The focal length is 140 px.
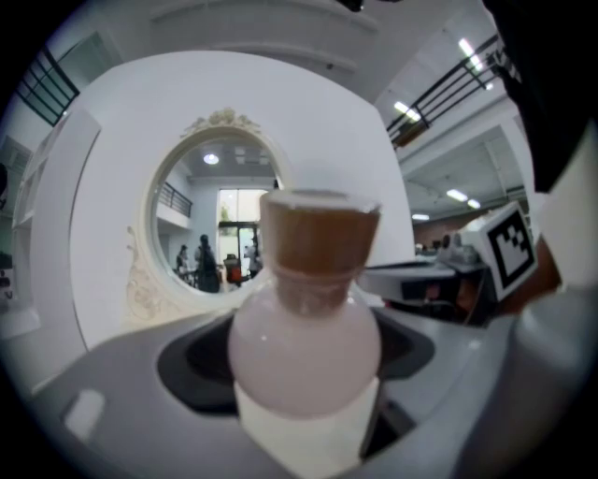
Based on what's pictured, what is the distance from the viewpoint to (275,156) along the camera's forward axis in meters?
0.415

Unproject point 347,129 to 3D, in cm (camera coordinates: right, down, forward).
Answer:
(23.2, -54.8, 57.9)

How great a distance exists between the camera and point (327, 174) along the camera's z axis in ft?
1.688

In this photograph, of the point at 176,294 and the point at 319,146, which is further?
the point at 319,146

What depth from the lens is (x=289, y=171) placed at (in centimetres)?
42.2

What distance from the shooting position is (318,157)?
513 mm

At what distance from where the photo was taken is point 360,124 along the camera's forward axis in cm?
61.3

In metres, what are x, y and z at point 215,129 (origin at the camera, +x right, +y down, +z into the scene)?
(-0.298, -0.385, 0.374)

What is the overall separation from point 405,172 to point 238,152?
259.3 centimetres

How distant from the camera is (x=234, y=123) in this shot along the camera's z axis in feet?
1.247

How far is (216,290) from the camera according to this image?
36.4cm

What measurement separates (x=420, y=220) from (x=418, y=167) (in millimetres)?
3298

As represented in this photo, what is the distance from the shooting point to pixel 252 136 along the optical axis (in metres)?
0.405

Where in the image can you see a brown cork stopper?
(318, 244)

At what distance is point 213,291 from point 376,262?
0.591 m

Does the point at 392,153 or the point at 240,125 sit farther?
the point at 392,153

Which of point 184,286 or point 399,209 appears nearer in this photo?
point 184,286

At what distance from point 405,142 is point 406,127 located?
0.288 meters
